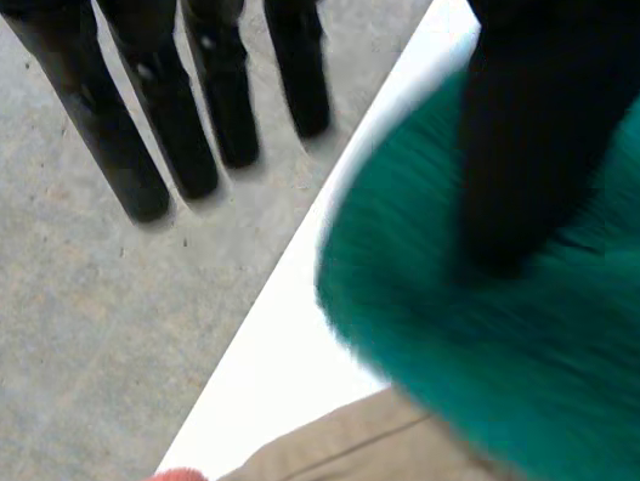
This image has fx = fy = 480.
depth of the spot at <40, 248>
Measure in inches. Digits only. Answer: 18.2
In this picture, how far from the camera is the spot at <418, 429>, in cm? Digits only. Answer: 18.0
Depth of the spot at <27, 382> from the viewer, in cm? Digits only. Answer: 46.6
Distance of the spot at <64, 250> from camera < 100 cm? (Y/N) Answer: Y.
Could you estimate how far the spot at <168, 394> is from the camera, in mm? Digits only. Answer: 513
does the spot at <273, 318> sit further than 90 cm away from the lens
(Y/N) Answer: N.
